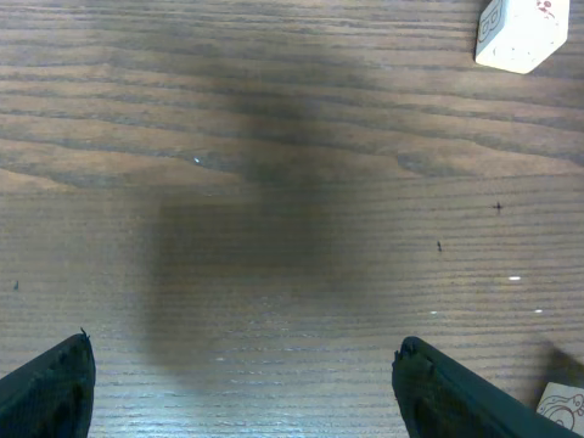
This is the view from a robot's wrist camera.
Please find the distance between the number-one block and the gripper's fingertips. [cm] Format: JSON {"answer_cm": 20.8}
